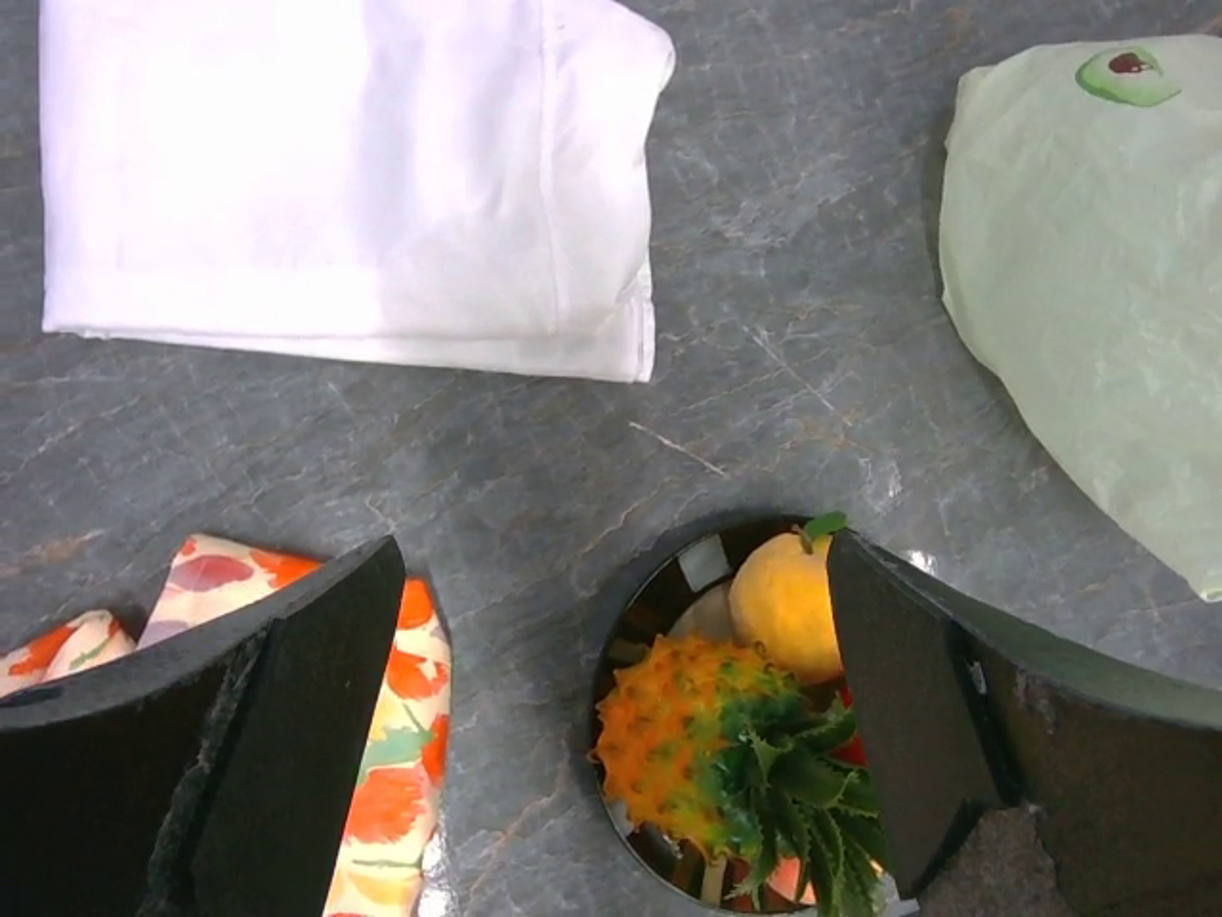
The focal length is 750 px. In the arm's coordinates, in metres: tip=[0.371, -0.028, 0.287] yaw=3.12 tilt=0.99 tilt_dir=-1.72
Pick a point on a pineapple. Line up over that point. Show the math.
Pineapple: pixel (715, 749)
Spot straight below the gripper: (521, 541)
Offset right in the picture ≈ 0.076 m
Offset up in the picture ≈ -0.086 m
Picture right, in the arm's axes = (cos(yaw), sin(yaw)) = (cos(3.12), sin(3.12)) = (-1.000, 0.022)
Picture up, in the arm's axes = (-sin(yaw), cos(yaw)) = (-0.022, -1.000)
Move = offset right * picture right + offset up * picture up = 0.076 * (-1.000, 0.022) + (-0.086) * (-0.022, -1.000) = (-0.074, 0.088) m
Target = tip + move = (0.371, -0.028) + (-0.074, 0.088) = (0.297, 0.060) m
Length of the move = sqrt((-0.074)^2 + 0.088^2) = 0.115 m
Lined up before the move (within 0.02 m)? 0.115 >= 0.02, so no
